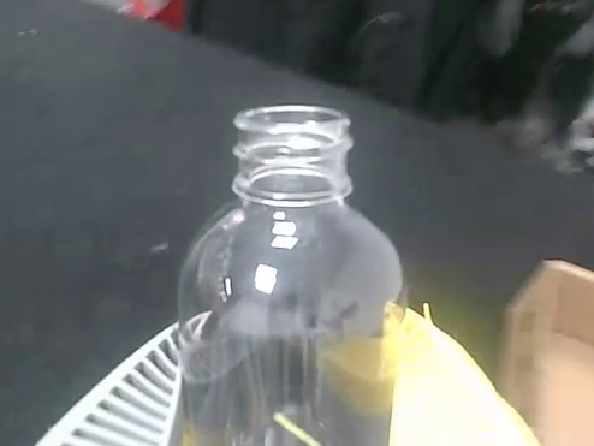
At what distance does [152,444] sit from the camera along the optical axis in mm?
87

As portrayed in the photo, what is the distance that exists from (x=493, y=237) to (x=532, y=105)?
147.5 cm

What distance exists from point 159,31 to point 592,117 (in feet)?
5.369

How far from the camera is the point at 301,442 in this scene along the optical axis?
0.097 metres

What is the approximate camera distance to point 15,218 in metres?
0.353

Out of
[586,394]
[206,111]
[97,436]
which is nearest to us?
[97,436]

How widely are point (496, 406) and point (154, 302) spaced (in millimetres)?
265

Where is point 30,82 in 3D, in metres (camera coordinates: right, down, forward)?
(-0.217, -0.115, 0.446)

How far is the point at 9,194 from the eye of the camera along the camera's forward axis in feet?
1.197

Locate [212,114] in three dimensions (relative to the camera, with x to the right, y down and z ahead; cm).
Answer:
(-7.0, -9.0, 45.4)

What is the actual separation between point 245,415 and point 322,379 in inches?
0.61

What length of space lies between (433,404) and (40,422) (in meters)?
0.243

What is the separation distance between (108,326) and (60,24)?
32.9cm

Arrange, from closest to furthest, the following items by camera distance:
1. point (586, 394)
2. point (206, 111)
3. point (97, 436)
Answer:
point (97, 436) → point (586, 394) → point (206, 111)

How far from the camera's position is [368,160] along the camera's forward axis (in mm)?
450

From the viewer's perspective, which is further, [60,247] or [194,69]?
[194,69]

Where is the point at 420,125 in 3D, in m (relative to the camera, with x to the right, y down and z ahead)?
(0.110, -0.087, 0.493)

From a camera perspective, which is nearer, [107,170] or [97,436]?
[97,436]

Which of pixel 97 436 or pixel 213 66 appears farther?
pixel 213 66

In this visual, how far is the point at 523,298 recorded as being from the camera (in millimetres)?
352

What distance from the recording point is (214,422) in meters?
0.099

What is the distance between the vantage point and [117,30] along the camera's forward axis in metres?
0.513

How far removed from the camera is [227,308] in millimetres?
98
